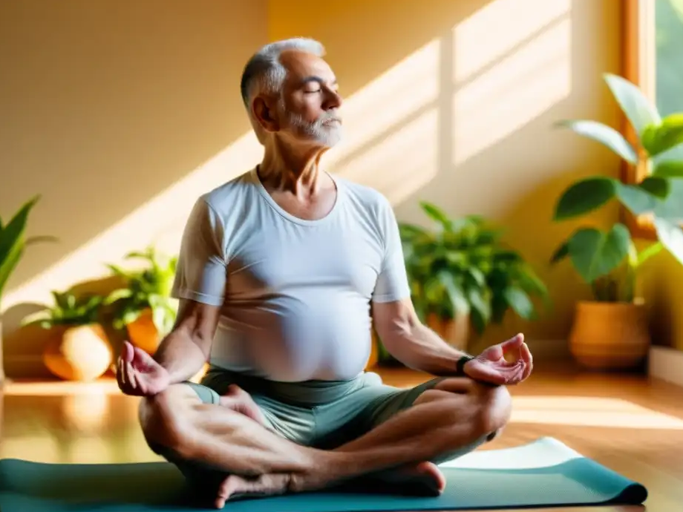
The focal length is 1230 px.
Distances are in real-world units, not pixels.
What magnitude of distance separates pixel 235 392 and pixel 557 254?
2990mm

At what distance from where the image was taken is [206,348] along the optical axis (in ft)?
10.0

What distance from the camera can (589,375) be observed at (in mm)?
5500

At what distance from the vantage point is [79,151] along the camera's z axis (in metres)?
5.79

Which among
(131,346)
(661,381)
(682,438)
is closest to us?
(131,346)

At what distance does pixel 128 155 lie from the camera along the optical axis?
19.1 ft

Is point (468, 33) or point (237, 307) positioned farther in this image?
point (468, 33)

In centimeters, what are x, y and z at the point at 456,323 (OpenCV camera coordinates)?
(53, 31, 563)

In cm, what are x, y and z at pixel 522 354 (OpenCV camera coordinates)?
(43, 23, 292)

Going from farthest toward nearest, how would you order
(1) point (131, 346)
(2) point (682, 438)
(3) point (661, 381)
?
(3) point (661, 381) → (2) point (682, 438) → (1) point (131, 346)

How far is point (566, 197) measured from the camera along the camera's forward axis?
5.61 m

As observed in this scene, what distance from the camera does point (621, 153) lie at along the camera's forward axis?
18.0ft

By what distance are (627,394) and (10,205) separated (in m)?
2.93

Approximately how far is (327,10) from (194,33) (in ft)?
2.12

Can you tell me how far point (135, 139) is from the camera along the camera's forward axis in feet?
19.1

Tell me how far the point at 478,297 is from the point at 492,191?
0.67 meters

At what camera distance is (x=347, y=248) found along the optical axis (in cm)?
321

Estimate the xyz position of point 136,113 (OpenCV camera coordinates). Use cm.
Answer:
(-96, -67, 581)

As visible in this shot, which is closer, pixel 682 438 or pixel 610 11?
pixel 682 438

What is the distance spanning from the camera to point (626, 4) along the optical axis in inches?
235

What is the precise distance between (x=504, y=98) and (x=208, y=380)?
3235 millimetres

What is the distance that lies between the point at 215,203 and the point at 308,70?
416 millimetres

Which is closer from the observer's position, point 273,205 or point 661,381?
point 273,205
